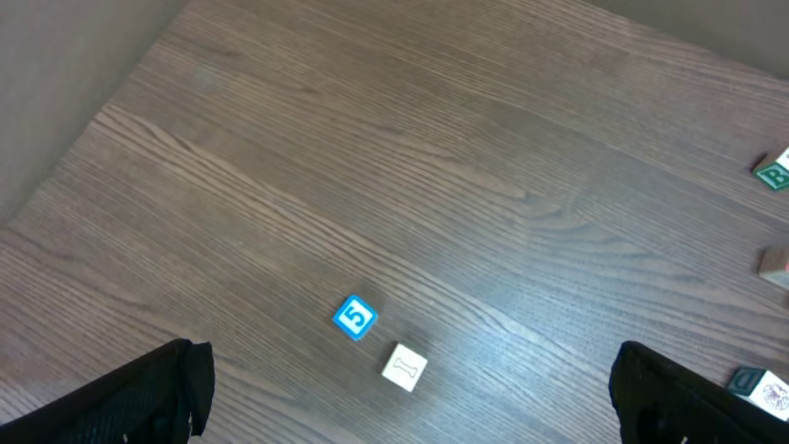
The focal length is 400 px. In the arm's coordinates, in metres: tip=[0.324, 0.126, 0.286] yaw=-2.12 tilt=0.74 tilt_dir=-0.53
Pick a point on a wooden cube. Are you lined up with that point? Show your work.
Wooden cube: at (768, 271)
Spot straight below the gripper: (398, 348)
Error right in the image ~ 0.347 m
Error up in the image ~ 0.071 m
Image right, in the arm's axes = (cos(yaw), sin(yaw)) = (cos(-2.12), sin(-2.12)) = (-0.522, -0.853)
Image up, in the arm's axes = (-sin(yaw), cos(yaw)) = (0.853, -0.522)
Move = error right * image right + error up * image up = 0.347 * (-0.522, -0.853) + 0.071 * (0.853, -0.522) = (-0.121, -0.333) m
Target = tip + move = (0.324, 0.126) + (-0.121, -0.333) = (0.203, -0.207) m
Distance to move = sqrt((-0.121)**2 + (-0.333)**2) = 0.354 m
Lined up (within 0.02 m)? 0.354 >= 0.02, so no
